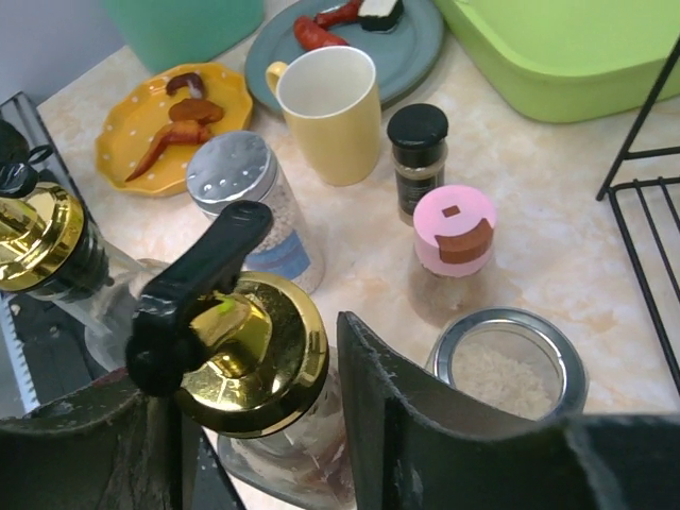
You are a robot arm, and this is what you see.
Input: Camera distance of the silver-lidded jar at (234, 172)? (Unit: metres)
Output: Roughly 0.277 metres.
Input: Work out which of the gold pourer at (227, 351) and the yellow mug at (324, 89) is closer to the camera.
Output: The gold pourer.
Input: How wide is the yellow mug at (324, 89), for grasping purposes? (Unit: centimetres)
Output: Roughly 7.5 centimetres.
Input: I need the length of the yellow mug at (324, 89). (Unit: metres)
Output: Roughly 0.119 metres.
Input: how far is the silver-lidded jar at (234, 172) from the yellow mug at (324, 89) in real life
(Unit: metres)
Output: Roughly 0.173 metres.
